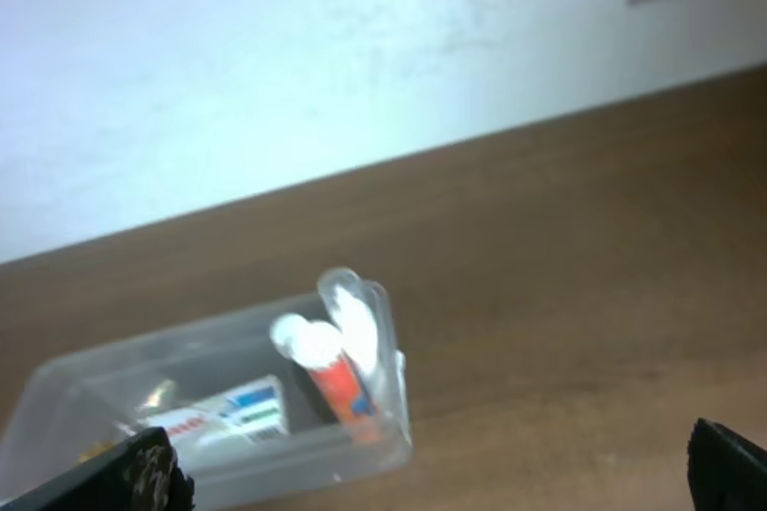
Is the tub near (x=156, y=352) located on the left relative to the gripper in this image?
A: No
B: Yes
B

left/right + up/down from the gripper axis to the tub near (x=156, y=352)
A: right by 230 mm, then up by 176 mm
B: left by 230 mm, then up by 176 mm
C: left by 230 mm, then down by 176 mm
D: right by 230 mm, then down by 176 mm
C

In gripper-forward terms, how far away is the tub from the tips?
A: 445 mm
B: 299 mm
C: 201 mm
B

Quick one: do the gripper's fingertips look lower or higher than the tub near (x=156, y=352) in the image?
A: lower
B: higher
A

